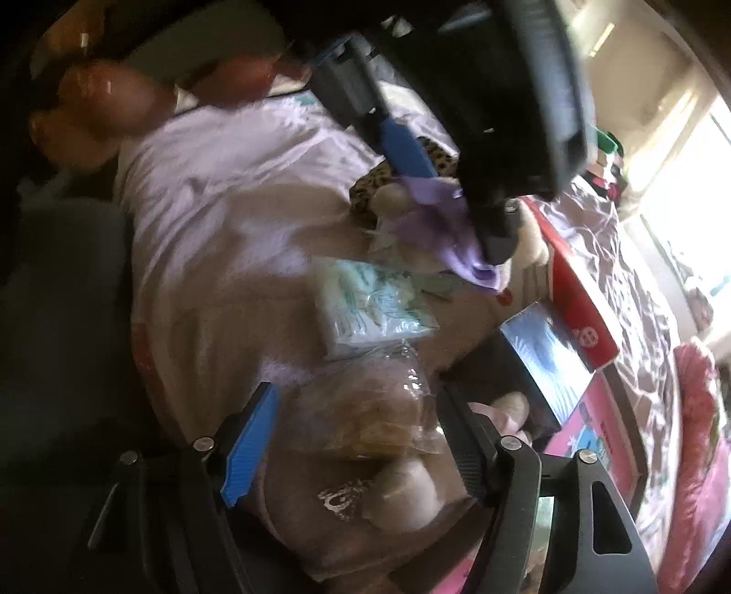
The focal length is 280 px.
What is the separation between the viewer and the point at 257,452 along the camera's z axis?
8.6 centimetres

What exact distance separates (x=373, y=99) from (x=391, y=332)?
0.372ft

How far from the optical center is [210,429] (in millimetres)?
118

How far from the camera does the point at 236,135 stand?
219 mm

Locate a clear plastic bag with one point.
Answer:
(366,402)

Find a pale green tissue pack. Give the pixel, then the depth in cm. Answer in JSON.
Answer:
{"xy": [375, 311], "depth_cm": 14.9}

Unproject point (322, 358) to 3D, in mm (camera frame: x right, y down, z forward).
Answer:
(-20, 24, 144)

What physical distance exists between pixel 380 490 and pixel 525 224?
5.29 inches

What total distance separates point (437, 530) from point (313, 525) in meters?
0.065

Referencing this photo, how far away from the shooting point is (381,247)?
0.182m

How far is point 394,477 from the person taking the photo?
10.0cm

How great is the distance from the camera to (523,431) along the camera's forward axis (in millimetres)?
129

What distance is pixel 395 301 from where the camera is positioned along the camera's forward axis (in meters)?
0.163

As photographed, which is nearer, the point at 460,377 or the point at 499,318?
the point at 460,377

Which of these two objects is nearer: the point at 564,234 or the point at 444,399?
the point at 444,399

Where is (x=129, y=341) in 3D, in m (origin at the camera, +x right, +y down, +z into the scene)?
(-0.147, 0.019, 0.135)

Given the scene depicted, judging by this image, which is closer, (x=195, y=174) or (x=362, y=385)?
(x=362, y=385)

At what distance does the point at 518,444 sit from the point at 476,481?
0.016 m

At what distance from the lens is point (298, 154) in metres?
0.231
